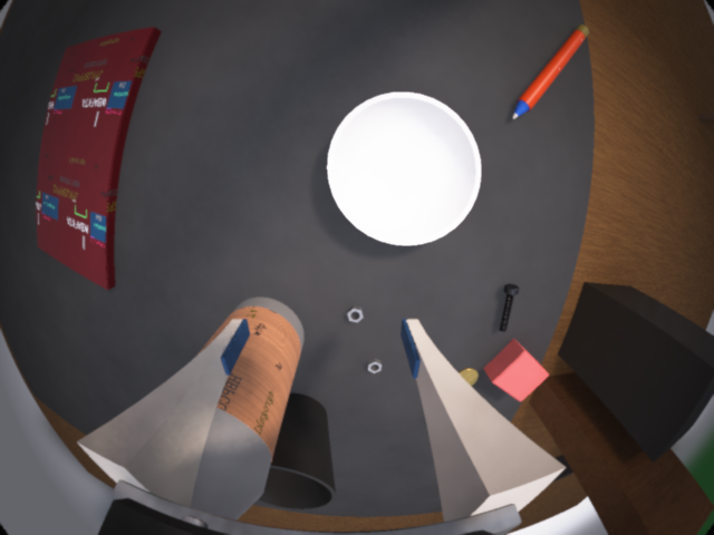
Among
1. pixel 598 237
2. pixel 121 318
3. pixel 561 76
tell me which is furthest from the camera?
pixel 598 237

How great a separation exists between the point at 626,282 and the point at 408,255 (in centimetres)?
170.6

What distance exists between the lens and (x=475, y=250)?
6.78 inches

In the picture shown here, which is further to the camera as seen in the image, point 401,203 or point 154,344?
point 154,344

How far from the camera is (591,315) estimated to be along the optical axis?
91.4cm

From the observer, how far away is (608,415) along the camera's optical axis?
799 mm

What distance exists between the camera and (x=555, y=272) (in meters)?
0.18

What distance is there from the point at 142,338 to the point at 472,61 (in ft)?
1.14

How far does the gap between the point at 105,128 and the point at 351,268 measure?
0.23 meters

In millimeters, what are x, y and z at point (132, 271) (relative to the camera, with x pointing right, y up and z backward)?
(-188, -3, -175)

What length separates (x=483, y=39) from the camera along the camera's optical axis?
0.13 metres

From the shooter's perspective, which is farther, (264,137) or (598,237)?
(598,237)

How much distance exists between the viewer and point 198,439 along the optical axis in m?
0.06

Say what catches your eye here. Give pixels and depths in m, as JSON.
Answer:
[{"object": "bolt", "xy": [510, 291], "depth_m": 0.171}, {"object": "block", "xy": [515, 371], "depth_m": 0.180}, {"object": "bowl", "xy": [404, 168], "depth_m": 0.152}, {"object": "cup", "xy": [301, 457], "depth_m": 0.143}, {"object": "coin", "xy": [469, 375], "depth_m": 0.203}, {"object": "bottle", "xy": [249, 410], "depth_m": 0.095}]

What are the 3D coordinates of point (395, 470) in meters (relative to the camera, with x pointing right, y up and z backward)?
(0.044, -0.234, -0.251)

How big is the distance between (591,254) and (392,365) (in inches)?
52.16

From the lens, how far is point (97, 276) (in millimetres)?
165

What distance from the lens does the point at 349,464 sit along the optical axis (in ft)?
0.80
